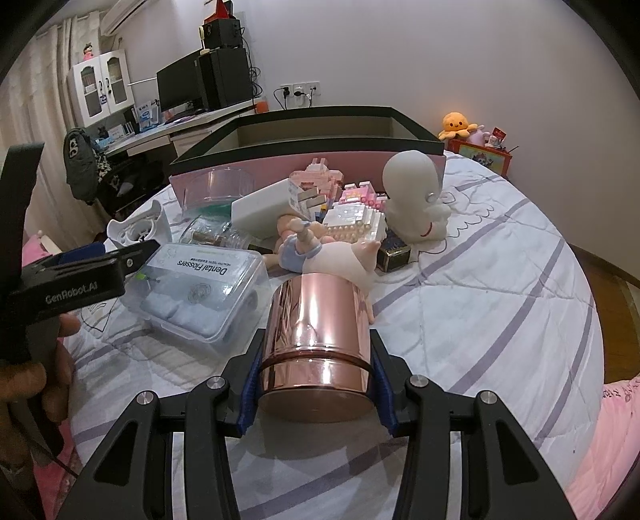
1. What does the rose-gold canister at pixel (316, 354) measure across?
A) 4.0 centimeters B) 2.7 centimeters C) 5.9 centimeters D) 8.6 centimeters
A
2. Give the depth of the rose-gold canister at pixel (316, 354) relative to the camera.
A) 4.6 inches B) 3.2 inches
B
